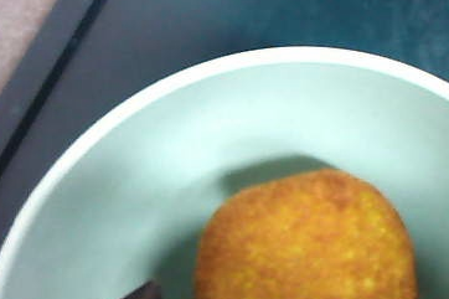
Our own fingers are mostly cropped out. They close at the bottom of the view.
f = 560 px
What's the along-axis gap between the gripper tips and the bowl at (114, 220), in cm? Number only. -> 1.6
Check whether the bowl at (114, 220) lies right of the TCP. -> No
